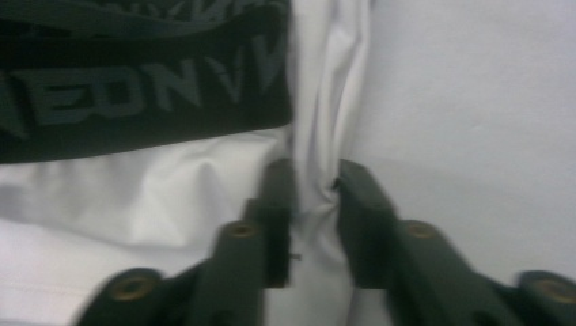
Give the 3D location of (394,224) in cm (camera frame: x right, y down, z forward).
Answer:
(2.5, 1.4, 6.9)

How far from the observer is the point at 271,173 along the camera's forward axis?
90 mm

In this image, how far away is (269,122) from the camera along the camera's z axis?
0.316 feet

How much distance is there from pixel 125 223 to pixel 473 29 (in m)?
0.15

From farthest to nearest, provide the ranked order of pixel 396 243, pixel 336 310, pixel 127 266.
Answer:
1. pixel 127 266
2. pixel 336 310
3. pixel 396 243

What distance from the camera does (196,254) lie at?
10.1cm

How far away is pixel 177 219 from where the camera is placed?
0.10 metres

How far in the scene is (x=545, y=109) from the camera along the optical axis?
105 mm

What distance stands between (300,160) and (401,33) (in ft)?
0.23

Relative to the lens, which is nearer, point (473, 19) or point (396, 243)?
point (396, 243)

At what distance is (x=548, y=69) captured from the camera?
0.351ft

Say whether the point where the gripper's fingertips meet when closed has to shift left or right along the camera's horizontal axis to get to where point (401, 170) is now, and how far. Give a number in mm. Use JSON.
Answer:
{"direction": "right", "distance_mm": 34}

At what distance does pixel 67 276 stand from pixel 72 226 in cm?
2.0

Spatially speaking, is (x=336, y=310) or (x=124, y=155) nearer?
(x=336, y=310)

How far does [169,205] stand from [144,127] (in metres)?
0.03

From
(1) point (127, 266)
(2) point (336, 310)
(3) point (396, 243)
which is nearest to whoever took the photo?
(3) point (396, 243)

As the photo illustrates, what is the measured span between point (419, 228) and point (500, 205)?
0.190 ft

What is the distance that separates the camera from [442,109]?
4.41 inches

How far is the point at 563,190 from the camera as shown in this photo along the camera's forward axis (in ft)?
0.33

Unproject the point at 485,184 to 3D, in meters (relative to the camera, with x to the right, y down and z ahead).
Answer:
(0.071, 0.008, 0.106)

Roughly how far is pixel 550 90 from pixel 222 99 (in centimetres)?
11.7

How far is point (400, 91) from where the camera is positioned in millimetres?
116

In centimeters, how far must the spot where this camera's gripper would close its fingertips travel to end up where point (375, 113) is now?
3.6

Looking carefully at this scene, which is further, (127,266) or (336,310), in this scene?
(127,266)

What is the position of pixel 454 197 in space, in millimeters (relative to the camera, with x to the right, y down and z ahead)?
(61, 13, 107)

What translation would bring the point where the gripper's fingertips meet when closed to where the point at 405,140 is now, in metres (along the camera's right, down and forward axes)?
(0.036, -0.015, 0.001)

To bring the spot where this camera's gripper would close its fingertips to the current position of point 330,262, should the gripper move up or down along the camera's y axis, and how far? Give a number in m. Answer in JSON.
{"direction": "down", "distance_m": 0.024}
